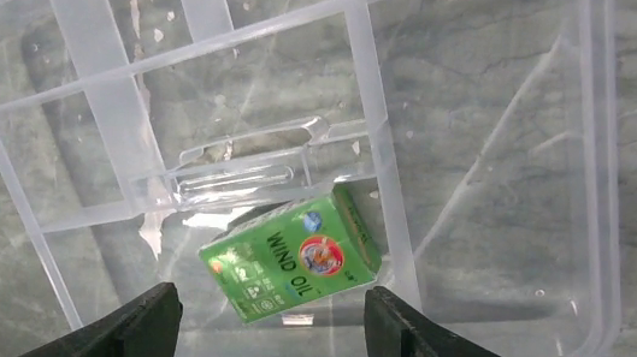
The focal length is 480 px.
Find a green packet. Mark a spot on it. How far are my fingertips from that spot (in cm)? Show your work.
Where the fingertips would meet: at (279, 291), depth ≈ 14.9 cm
Green packet: at (308, 250), depth ≈ 15.8 cm
Ahead = object depth - fingertip depth = 15.8 - 14.9 = 0.9 cm
Right of the fingertips ≈ 0.9 cm
Down from the fingertips ≈ -1.3 cm
Distance = √(ahead² + right² + down²) = √(0.9² + 0.9² + (-1.3)²) = 1.8 cm
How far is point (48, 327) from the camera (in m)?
0.257
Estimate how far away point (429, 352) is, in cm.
8.8
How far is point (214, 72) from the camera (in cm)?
16.7
